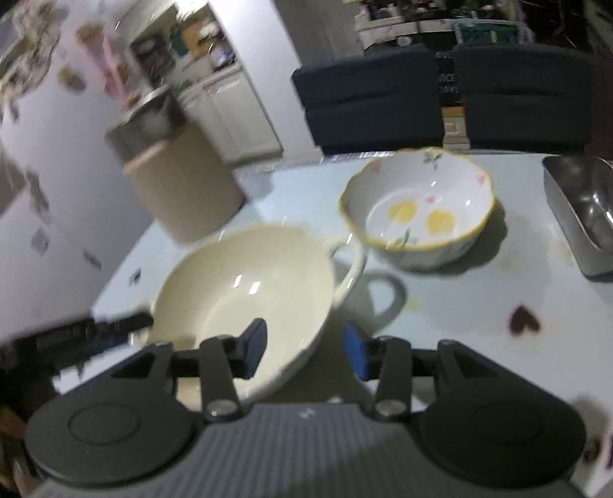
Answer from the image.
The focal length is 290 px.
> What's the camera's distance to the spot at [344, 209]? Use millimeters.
267 mm
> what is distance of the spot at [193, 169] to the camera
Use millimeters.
342 mm
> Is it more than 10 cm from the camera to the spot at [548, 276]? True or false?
true
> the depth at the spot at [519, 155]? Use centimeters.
29.1 cm
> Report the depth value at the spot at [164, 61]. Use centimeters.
220.6 cm
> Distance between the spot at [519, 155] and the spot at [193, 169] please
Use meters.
0.444 m
